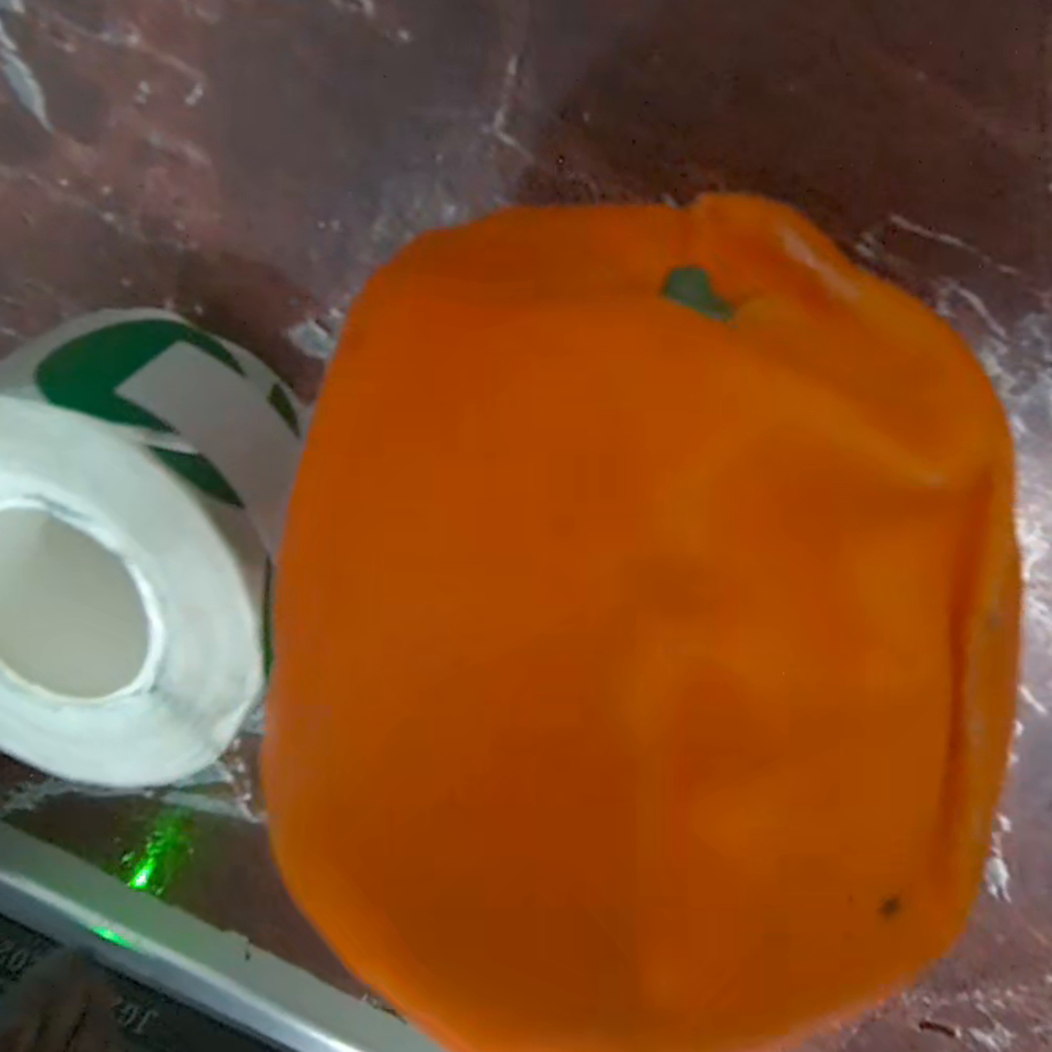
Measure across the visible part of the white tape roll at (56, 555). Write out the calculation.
True size: about 5.7 cm
Edges: (32, 766), (97, 316)
Apparent size = sqrt((97 - 32)^2 + (766 - 316)^2) = 455 px
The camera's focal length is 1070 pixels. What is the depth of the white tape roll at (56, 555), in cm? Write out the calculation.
Distance = focal length * true size / apparent size = 1070 * 5.7 / 455 = 13.4 cm
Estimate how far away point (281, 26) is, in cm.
12.6
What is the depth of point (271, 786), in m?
0.088
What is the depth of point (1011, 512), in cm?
8.6
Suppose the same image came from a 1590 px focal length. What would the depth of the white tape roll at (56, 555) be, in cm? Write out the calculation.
Distance = focal length * true size / apparent size = 1590 * 5.7 / 455 = 19.9 cm
